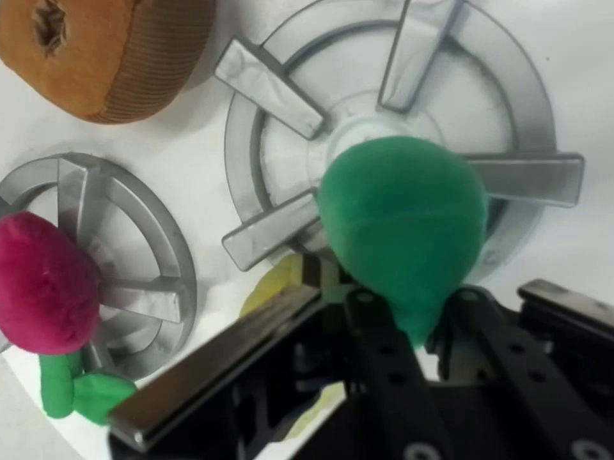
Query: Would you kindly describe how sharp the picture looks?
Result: Somewhat soft and blurry
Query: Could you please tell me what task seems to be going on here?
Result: Picking up or placing soft toys
Query: Could you tell me how far apart the spot seen at column 404, row 214 and the surface at column 84, row 297 really are? In centimeters, please.
Result: 15.7 cm
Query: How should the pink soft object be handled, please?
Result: Grip it gently around its body
Query: I'm trying to figure out if the surface at column 478, row 133 or the surface at column 240, row 352 is closer to the camera. Which?
Result: the surface at column 240, row 352
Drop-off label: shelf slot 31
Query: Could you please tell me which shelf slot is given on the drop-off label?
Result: The drop-off label gives shelf slot 31.
